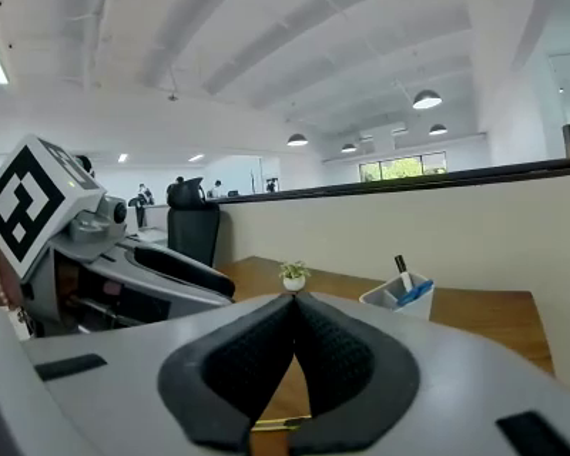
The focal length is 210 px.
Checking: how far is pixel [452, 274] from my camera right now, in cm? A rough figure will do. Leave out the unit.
47
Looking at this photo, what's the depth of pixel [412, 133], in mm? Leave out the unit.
4958
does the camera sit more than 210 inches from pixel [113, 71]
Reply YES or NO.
NO.
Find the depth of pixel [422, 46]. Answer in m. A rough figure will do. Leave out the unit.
2.64
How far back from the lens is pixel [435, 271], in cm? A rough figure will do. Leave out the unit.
50
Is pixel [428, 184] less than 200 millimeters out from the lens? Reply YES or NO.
NO.
